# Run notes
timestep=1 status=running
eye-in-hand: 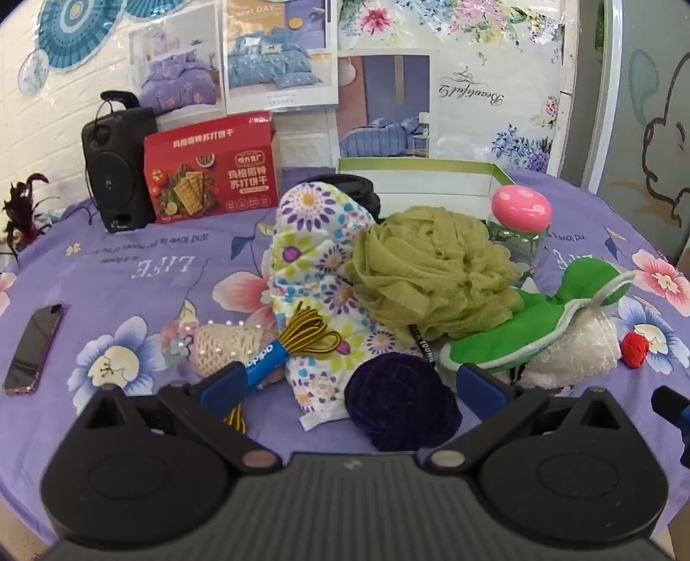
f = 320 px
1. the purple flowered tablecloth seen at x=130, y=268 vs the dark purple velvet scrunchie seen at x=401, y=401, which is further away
purple flowered tablecloth
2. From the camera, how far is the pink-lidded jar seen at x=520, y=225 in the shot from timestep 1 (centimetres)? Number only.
27
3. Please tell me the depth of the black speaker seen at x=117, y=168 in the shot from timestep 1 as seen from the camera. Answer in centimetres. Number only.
41
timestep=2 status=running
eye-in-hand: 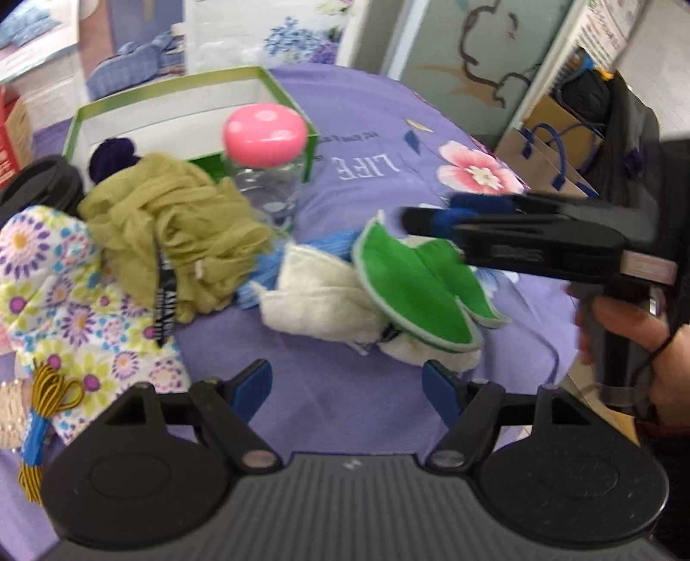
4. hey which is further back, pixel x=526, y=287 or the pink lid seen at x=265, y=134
pixel x=526, y=287
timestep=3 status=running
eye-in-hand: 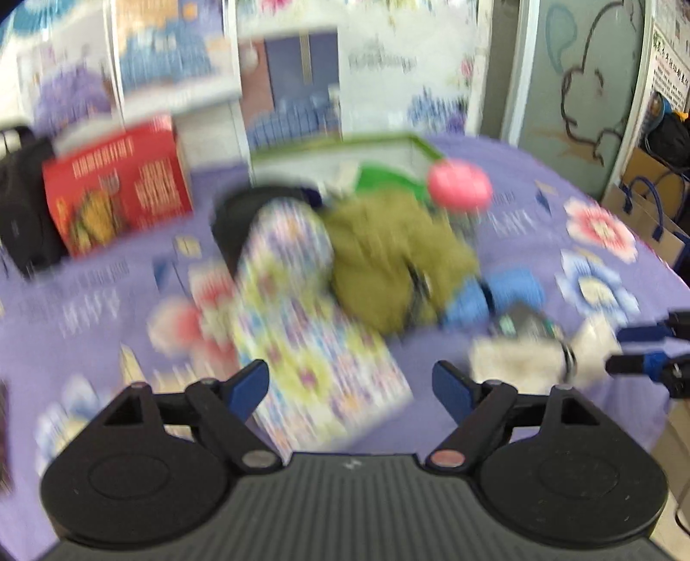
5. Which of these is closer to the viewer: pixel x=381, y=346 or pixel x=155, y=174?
pixel x=381, y=346
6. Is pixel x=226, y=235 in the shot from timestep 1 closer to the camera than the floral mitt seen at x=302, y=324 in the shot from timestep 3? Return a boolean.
false
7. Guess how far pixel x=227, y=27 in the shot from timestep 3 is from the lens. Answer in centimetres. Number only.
34
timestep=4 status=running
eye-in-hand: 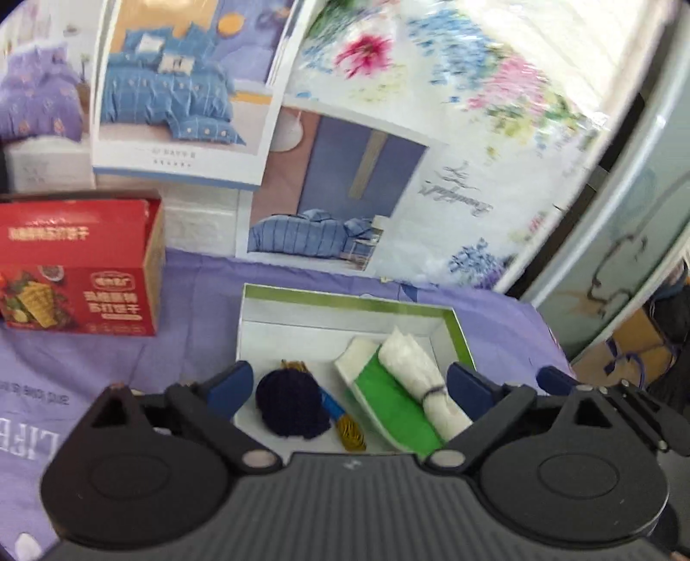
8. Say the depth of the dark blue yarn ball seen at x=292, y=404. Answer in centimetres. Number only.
29
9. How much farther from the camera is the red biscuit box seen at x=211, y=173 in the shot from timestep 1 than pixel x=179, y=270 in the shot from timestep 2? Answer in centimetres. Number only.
28
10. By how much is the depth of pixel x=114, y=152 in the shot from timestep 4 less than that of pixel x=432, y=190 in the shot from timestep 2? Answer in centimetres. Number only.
17
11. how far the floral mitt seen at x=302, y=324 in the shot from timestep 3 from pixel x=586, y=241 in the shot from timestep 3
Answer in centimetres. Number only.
46
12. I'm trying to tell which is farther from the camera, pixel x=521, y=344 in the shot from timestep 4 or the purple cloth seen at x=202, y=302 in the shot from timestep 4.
pixel x=521, y=344 in the shot from timestep 4
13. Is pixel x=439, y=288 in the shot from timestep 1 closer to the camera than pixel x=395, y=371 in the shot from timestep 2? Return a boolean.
true
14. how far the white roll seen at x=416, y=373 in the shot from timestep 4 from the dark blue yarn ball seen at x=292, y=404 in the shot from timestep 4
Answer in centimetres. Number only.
15
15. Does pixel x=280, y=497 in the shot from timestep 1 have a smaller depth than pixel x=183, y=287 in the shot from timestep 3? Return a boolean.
true
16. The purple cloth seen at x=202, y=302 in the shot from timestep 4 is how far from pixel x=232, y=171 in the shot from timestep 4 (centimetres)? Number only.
17
